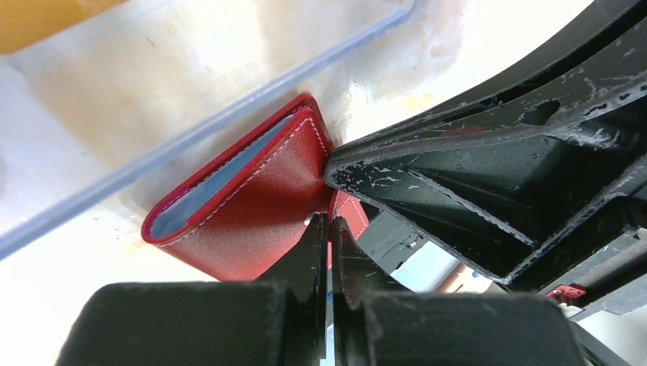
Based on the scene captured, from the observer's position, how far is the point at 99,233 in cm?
10.9

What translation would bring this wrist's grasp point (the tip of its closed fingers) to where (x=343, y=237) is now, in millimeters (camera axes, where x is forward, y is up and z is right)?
(-36, 1, 5)

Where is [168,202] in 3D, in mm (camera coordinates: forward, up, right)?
(115, -7, -56)

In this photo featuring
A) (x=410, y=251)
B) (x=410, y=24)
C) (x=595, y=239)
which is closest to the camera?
(x=595, y=239)

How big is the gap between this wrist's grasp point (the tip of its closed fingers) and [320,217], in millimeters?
13

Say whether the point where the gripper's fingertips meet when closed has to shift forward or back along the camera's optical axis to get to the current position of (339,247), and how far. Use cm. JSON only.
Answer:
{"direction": "back", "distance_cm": 4.7}

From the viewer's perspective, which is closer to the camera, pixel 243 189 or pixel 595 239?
pixel 595 239

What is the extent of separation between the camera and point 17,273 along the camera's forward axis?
0.100 m

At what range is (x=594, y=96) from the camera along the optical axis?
0.247 ft

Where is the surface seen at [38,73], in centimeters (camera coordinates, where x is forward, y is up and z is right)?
(7.5, 2.5, -6.7)

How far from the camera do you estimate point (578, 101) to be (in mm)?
78

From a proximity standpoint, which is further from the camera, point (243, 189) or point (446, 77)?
point (446, 77)

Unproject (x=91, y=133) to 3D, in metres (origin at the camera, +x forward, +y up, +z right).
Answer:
(0.090, 0.014, -0.065)

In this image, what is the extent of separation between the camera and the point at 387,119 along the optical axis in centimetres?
17.5

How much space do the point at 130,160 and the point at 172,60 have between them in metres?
0.034

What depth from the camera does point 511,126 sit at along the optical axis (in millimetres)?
89

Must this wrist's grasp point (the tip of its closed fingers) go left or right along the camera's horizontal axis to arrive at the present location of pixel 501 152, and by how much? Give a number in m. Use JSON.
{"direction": "right", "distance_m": 0.054}

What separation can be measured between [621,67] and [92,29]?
4.80 inches

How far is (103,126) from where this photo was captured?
0.297 feet

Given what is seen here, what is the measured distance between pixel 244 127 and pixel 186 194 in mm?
31

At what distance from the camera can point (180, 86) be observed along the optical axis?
0.319ft

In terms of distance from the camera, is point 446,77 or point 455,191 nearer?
point 455,191

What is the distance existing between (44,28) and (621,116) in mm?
135

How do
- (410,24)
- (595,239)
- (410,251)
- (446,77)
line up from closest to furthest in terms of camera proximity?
1. (595,239)
2. (410,24)
3. (446,77)
4. (410,251)

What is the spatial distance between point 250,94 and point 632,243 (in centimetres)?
11.8

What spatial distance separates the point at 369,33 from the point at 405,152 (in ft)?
0.175

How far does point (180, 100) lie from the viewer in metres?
0.100
